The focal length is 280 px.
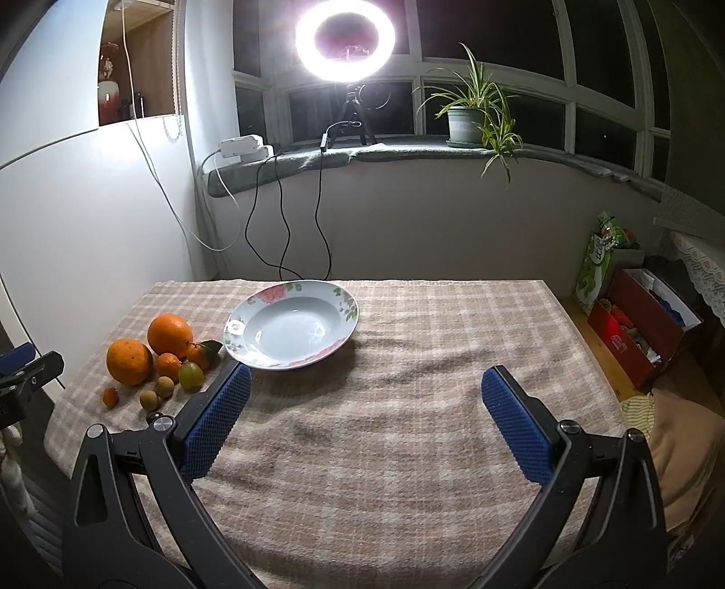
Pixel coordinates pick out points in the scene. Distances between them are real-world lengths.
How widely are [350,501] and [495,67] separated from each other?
5.303 feet

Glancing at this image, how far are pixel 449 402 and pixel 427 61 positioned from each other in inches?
55.78

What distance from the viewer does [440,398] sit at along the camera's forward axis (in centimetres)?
26.2

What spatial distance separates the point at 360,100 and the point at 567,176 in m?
0.622

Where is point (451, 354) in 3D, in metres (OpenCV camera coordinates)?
(0.100, 0.079, 0.307)

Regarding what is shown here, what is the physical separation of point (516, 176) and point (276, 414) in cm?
71.7

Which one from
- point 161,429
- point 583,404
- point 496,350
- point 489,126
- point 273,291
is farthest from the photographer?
point 489,126

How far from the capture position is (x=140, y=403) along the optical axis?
0.248m

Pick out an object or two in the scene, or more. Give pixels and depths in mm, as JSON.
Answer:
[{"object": "fruit", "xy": [129, 361], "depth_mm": 259}, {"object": "plate", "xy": [240, 342], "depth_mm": 323}]

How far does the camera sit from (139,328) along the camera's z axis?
1.250 ft

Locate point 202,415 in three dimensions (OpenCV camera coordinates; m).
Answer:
(-0.049, 0.039, 0.068)

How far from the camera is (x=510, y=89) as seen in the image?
1007mm

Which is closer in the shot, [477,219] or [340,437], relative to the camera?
[340,437]

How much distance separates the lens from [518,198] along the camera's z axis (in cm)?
62.5

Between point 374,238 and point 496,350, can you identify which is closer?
point 496,350

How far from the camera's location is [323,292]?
39.9 cm

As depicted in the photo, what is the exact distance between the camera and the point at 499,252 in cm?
71.1

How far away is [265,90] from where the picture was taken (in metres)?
1.079
